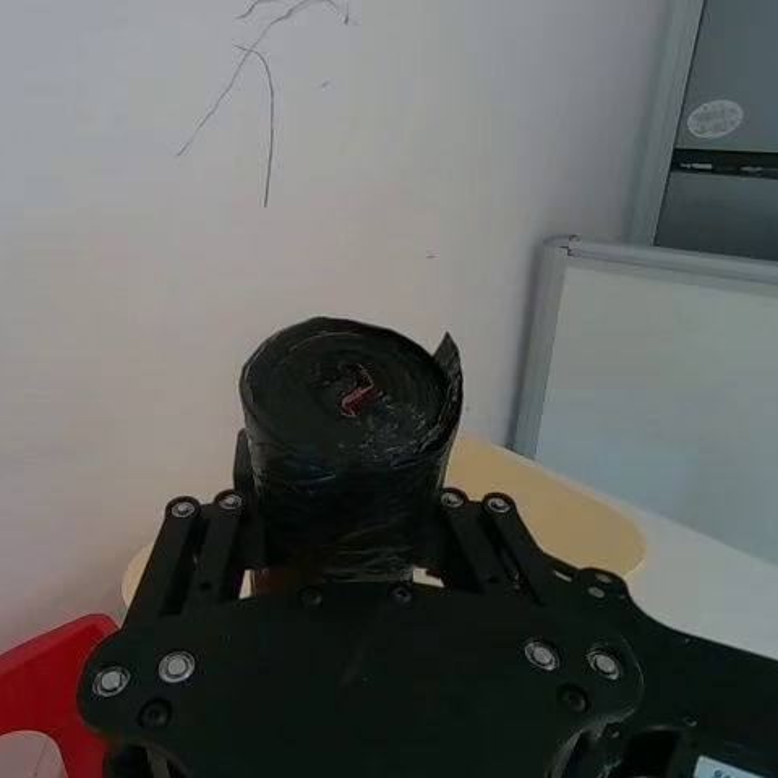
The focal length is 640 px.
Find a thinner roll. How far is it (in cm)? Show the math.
Pixel: (352, 409)
Opposite edges: (250, 448), (449, 448)
Size in the image = 449 − 250 = 199 px
Physical size ≈ 4.5 cm
Depth = focal length × physical size / size in the image = 640 × 4.5 / 199 = 14.5 cm
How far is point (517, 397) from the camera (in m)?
0.937
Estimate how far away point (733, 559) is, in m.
0.750
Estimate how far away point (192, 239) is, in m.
0.447
